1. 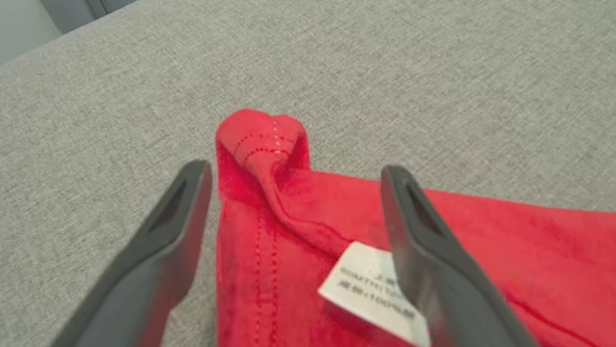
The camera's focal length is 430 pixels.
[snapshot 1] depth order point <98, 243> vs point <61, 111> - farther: point <61, 111>
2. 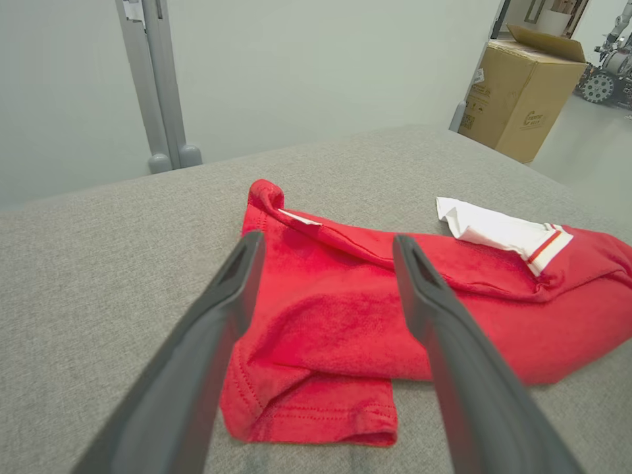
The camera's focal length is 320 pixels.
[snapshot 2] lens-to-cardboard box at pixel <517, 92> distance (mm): 951
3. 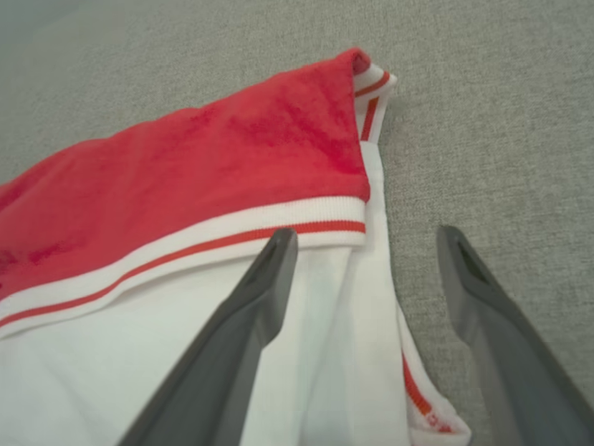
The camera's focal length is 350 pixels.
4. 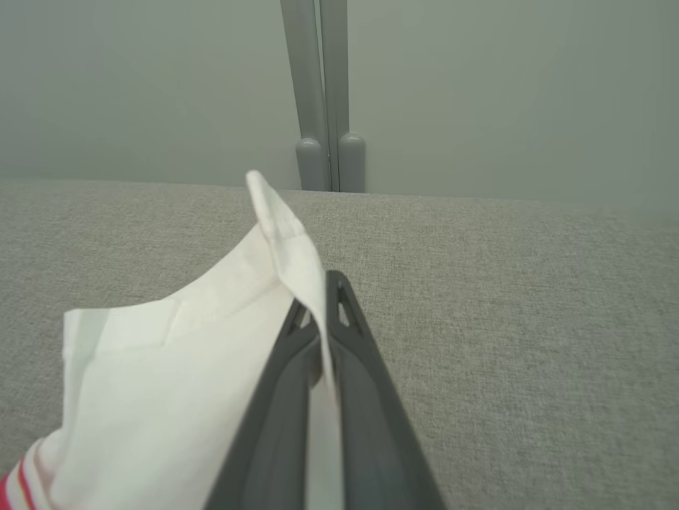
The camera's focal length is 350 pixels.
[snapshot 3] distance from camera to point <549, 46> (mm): 126
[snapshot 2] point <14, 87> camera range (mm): 426
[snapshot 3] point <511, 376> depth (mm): 61
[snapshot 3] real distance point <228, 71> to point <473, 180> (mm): 142
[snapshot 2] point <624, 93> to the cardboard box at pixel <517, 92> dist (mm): 1846
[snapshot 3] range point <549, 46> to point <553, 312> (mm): 107
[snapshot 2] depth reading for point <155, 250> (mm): 245
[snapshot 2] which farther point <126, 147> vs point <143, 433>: point <126, 147>
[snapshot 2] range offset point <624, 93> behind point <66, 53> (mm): 1558
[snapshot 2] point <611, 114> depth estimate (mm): 2063
